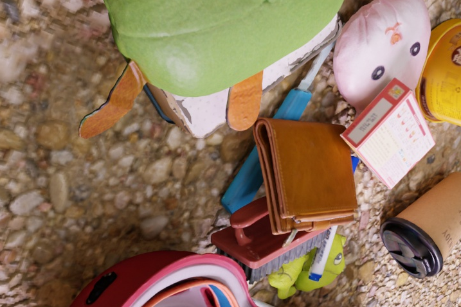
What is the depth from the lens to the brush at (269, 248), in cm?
59.8
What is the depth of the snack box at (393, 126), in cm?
63.2
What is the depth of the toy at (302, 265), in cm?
68.8
